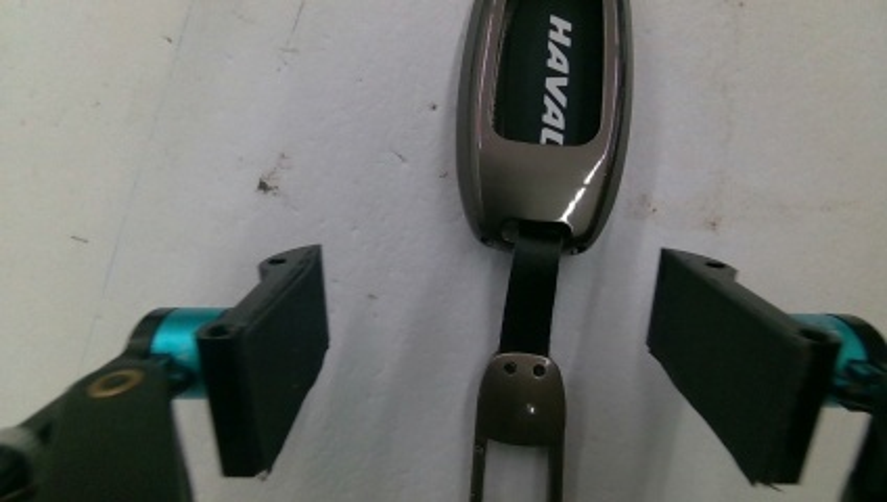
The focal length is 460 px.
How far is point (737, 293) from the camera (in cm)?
7.1
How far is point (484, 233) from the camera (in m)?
0.11
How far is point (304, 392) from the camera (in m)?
0.09
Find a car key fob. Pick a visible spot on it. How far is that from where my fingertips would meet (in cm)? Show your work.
Where the fingertips would meet: at (482, 281), depth ≈ 11.4 cm
Car key fob: at (547, 65), depth ≈ 10.9 cm
Forward = object depth − fingertip depth = 10.9 − 11.4 = -0.5 cm
Right of the fingertips ≈ 1.5 cm
Down from the fingertips ≈ -5.2 cm
Total distance = √(forward² + right² + down²) = √((-0.5)² + 1.5² + (-5.2)²) = 5.4 cm
